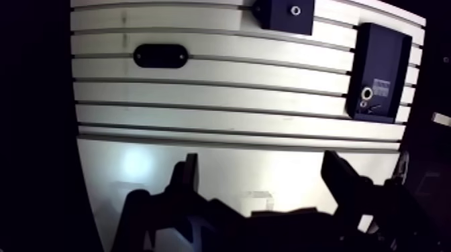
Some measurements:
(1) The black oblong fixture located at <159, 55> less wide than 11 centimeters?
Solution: yep
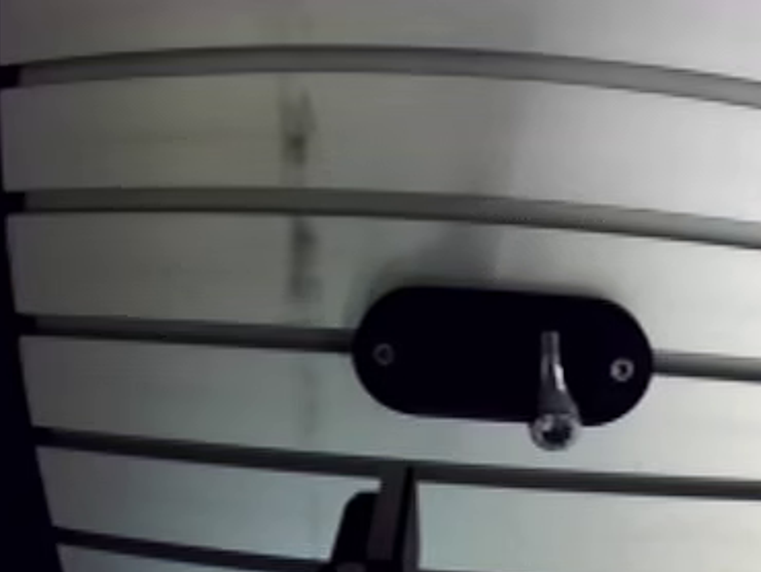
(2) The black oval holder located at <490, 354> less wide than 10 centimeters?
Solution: yep
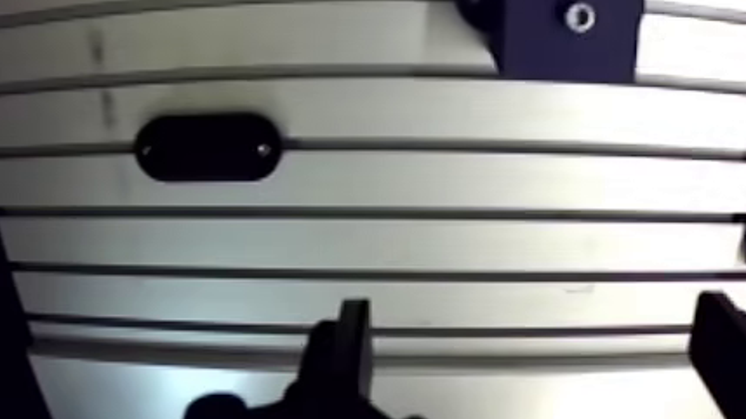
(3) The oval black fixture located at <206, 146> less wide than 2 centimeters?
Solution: nope
